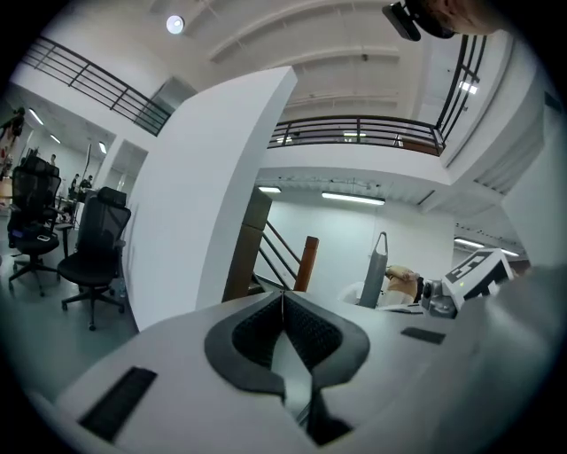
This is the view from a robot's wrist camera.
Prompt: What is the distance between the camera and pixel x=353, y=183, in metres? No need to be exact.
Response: Approx. 2.35 m

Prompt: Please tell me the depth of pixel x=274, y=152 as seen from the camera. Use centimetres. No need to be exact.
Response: Approx. 234 cm

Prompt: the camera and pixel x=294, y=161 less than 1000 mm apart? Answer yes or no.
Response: No

